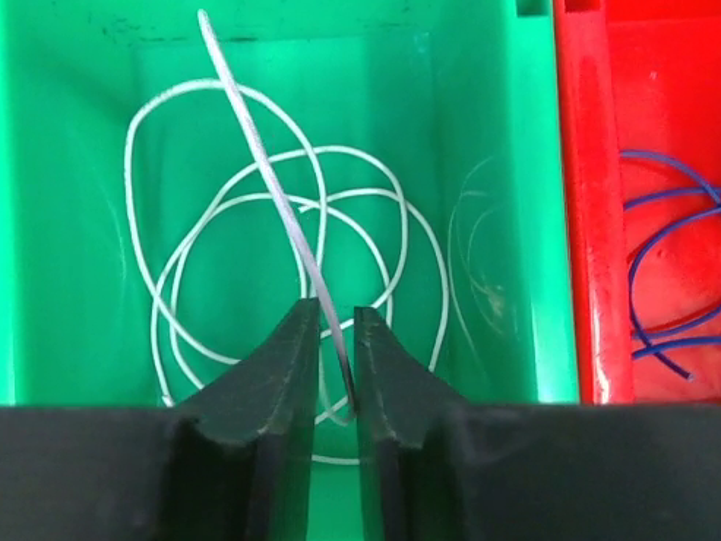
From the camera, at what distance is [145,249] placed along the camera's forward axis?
0.182 meters

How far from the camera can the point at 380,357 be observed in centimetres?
10.5

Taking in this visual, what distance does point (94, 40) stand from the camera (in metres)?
0.148

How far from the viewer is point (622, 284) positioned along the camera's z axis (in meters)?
0.113

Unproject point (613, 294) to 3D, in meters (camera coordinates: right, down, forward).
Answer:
(0.049, 0.005, 0.113)

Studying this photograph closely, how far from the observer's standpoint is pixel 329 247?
0.188m

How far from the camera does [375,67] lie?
187mm

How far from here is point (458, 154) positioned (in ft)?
0.525

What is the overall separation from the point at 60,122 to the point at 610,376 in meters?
0.131

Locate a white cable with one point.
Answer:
(262,160)

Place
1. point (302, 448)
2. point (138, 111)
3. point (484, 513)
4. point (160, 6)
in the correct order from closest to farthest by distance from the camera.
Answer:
point (484, 513) < point (302, 448) < point (160, 6) < point (138, 111)

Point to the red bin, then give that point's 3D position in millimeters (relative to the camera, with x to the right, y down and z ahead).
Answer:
[576,196], at (42, -15, 113)

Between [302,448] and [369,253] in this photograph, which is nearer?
[302,448]

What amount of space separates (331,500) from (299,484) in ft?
0.240

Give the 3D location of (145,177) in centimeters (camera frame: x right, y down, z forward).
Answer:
(-7.0, -3.0, 18.2)

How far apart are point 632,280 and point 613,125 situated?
9.4 centimetres

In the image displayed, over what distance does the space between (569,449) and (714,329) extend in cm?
19.2

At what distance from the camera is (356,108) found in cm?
18.7

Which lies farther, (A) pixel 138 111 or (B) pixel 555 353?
(A) pixel 138 111
